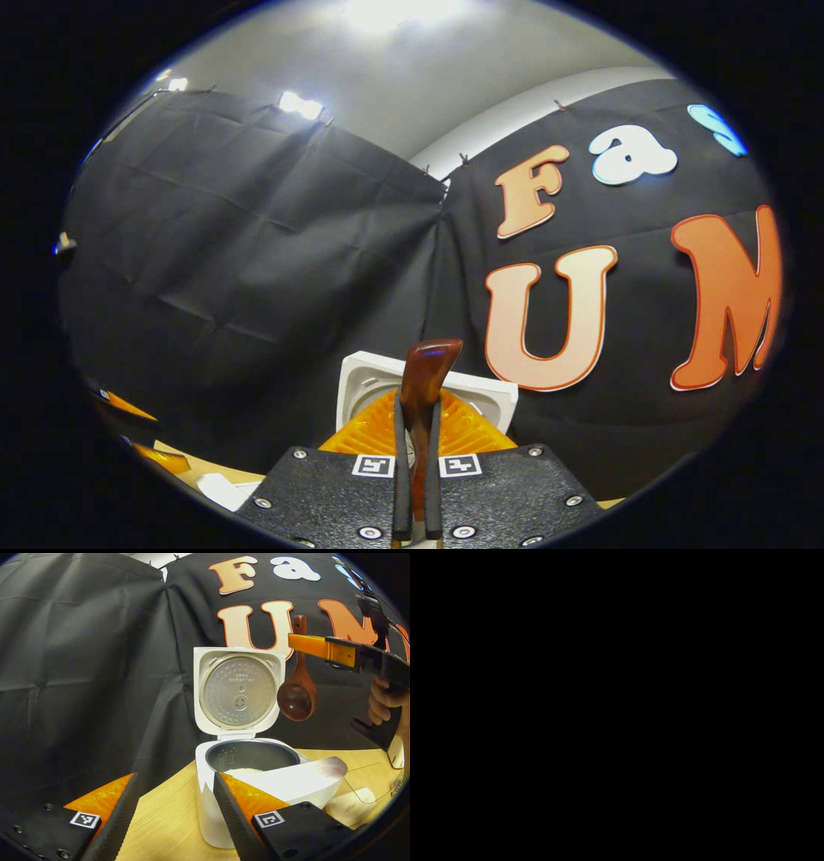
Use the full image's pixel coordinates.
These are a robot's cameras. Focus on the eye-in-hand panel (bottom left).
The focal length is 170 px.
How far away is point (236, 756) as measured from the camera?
1.443 feet

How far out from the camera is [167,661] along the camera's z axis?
791mm

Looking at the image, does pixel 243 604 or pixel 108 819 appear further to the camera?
pixel 243 604

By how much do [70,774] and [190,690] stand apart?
27.79 inches

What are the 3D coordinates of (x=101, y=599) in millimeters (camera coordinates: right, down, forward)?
(-432, -551, 484)

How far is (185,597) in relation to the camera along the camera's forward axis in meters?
0.79

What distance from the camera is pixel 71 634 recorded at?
1.335 feet

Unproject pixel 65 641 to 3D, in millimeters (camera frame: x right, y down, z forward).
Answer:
(-485, -272, 392)

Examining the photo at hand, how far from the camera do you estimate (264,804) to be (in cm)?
9.1

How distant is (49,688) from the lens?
366mm

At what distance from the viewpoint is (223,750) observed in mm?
421

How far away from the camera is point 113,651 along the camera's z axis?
1.857 feet

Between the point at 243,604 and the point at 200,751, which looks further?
the point at 243,604

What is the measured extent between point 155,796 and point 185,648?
77.5 centimetres

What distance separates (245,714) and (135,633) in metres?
0.63

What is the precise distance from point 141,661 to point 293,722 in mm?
740

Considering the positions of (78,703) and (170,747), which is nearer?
(78,703)
